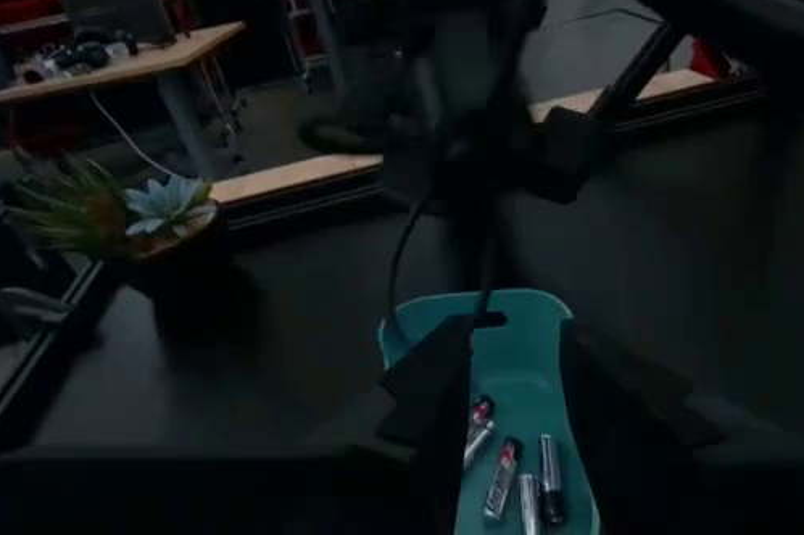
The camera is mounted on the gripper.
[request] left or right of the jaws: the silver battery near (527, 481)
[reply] right
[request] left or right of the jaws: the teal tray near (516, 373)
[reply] right
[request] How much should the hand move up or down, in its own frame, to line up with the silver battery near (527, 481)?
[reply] down: 13.6 centimeters
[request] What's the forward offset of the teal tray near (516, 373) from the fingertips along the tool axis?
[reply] 16.6 centimeters
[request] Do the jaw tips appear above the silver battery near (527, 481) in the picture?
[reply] yes
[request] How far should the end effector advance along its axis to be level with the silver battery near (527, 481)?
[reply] 10.2 centimeters
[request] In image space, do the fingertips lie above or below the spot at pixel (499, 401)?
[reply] above
